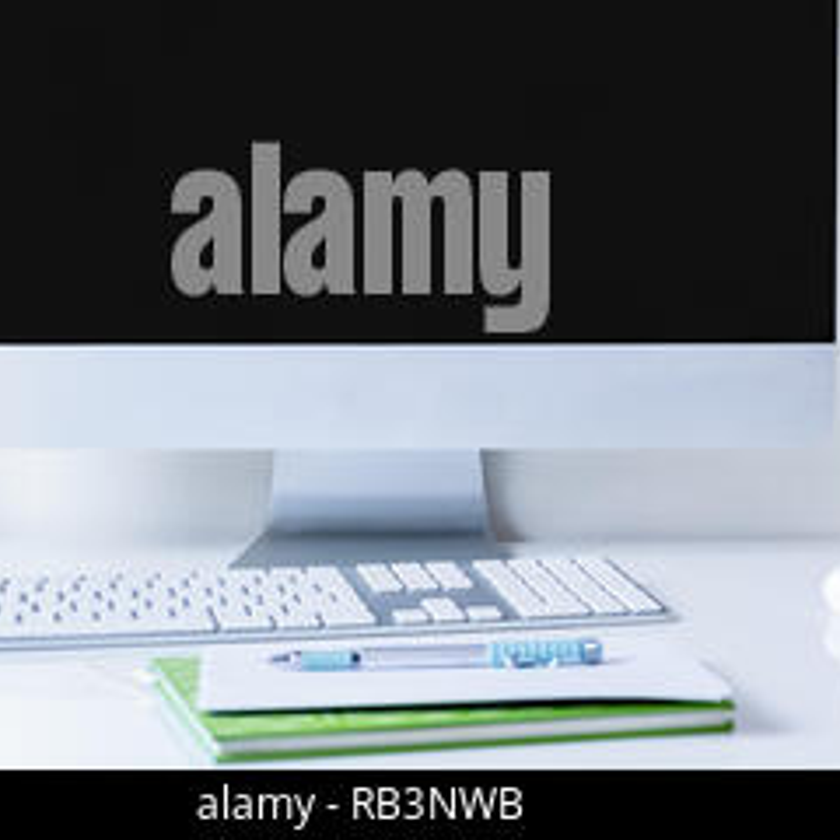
Query: Please give distance of the computer monitor at <372, 124> from the blue pen at <449, 656>.
Result: 1.3 ft
Query: which is larger the green notebook or the blue pen
Result: the green notebook
Query: Of the white keyboard and the silver monitor stand, which sits deeper in the scene?
Result: the silver monitor stand
Query: How far does the computer monitor lie from the point of view of this shot?
Result: 5.1 ft
